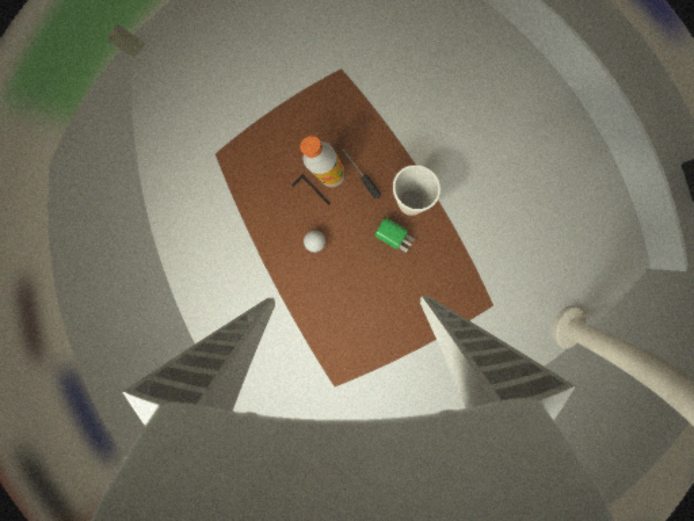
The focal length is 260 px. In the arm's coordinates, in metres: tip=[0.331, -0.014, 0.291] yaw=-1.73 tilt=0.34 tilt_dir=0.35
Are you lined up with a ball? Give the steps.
Ball: at (315, 240)
Going straight down, the gripper lands at: (380, 266)
Gap right in the picture ≈ -0.111 m
Gap up in the picture ≈ 0.047 m
Picture right, in the arm's axes = (cos(yaw), sin(yaw)) = (cos(-1.73), sin(-1.73)) = (-0.159, -0.987)
Picture up, in the arm's axes = (-sin(yaw), cos(yaw)) = (0.987, -0.159)
Move = gap right · picture right + gap up · picture up = -0.111 · (-0.159, -0.987) + 0.047 · (0.987, -0.159) = (0.064, 0.102) m
Target = tip + move = (0.331, -0.014) + (0.064, 0.102) = (0.395, 0.088) m
Length of the move = √(0.064² + 0.102²) = 0.120 m
Lined up (within 0.02 m)? 0.120 ≥ 0.02, so no
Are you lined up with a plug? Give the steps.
Plug: at (393, 234)
Going straight down, the gripper lands at: (380, 266)
Gap right in the picture ≈ 0.025 m
Gap up in the picture ≈ 0.056 m
Picture right, in the arm's axes = (cos(yaw), sin(yaw)) = (cos(-1.73), sin(-1.73)) = (-0.159, -0.987)
Picture up, in the arm's axes = (-sin(yaw), cos(yaw)) = (0.987, -0.159)
Move = gap right · picture right + gap up · picture up = 0.025 · (-0.159, -0.987) + 0.056 · (0.987, -0.159) = (0.051, -0.034) m
Target = tip + move = (0.331, -0.014) + (0.051, -0.034) = (0.382, -0.048) m
Length of the move = √(0.051² + (-0.034)²) = 0.061 m
Lined up (within 0.02 m)? 0.061 ≥ 0.02, so no
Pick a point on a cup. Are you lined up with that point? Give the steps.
Cup: at (416, 189)
Going straight down, the gripper lands at: (380, 266)
Gap right in the picture ≈ 0.069 m
Gap up in the picture ≈ 0.137 m
Picture right, in the arm's axes = (cos(yaw), sin(yaw)) = (cos(-1.73), sin(-1.73)) = (-0.159, -0.987)
Picture up, in the arm's axes = (-sin(yaw), cos(yaw)) = (0.987, -0.159)
Move = gap right · picture right + gap up · picture up = 0.069 · (-0.159, -0.987) + 0.137 · (0.987, -0.159) = (0.124, -0.090) m
Target = tip + move = (0.331, -0.014) + (0.124, -0.090) = (0.455, -0.104) m
Length of the move = √(0.124² + (-0.090)²) = 0.153 m
Lined up (within 0.02 m)? 0.153 ≥ 0.02, so no
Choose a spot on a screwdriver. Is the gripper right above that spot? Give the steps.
Screwdriver: at (368, 182)
Going straight down, the gripper lands at: (380, 266)
Gap right in the picture ≈ -0.017 m
Gap up in the picture ≈ 0.152 m
Picture right, in the arm's axes = (cos(yaw), sin(yaw)) = (cos(-1.73), sin(-1.73)) = (-0.159, -0.987)
Picture up, in the arm's axes = (-sin(yaw), cos(yaw)) = (0.987, -0.159)
Move = gap right · picture right + gap up · picture up = -0.017 · (-0.159, -0.987) + 0.152 · (0.987, -0.159) = (0.153, -0.007) m
Target = tip + move = (0.331, -0.014) + (0.153, -0.007) = (0.484, -0.021) m
Length of the move = √(0.153² + (-0.007)²) = 0.153 m
Lined up (within 0.02 m)? 0.153 ≥ 0.02, so no
